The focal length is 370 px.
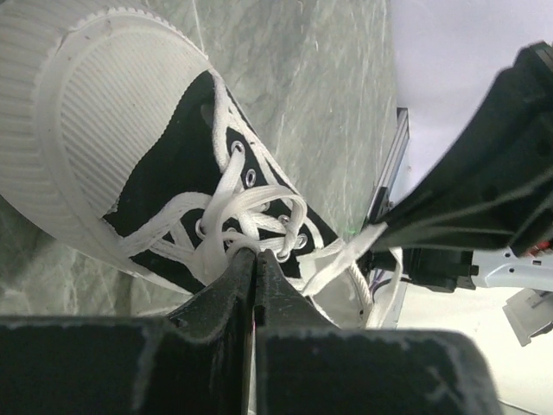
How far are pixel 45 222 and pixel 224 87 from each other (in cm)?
8.6

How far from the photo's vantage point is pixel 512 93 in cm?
16.2

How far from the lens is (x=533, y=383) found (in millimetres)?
1894

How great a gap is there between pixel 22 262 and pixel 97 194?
49 millimetres

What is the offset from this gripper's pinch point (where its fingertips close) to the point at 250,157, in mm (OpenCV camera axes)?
(-5, -41, 23)

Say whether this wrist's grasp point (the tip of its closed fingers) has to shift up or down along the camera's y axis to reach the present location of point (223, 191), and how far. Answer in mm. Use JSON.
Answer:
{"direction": "up", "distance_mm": 25}

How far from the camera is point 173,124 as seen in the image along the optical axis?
13.5 centimetres

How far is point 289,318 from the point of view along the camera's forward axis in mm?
79

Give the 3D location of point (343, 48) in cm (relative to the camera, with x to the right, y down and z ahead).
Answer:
(6.8, -16.1, 37.9)

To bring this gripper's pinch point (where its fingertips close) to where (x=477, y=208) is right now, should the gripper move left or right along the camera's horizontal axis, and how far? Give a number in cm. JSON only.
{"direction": "right", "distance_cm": 10.9}

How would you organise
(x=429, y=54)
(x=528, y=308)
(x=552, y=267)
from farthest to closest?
1. (x=528, y=308)
2. (x=429, y=54)
3. (x=552, y=267)

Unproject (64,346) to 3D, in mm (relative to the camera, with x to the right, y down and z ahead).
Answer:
(-19, 12, 33)

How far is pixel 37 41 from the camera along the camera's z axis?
0.095 m

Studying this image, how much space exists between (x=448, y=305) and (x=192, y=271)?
1682 millimetres

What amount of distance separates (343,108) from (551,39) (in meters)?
0.362

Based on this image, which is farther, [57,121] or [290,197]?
[290,197]

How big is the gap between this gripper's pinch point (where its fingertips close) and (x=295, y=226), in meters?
0.034

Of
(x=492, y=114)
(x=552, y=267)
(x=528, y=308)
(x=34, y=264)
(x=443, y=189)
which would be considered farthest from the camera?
(x=528, y=308)

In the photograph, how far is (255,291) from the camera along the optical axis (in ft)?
0.338

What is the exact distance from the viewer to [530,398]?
6.753 feet

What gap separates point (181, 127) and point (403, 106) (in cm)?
64.9

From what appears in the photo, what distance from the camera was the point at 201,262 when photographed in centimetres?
14.1

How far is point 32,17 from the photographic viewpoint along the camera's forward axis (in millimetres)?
98

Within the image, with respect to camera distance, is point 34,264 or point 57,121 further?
point 34,264

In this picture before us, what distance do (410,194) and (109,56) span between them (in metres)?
0.170

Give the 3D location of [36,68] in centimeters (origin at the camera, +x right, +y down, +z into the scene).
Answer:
(-6.1, -3.5, 9.4)

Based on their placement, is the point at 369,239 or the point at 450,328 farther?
the point at 450,328
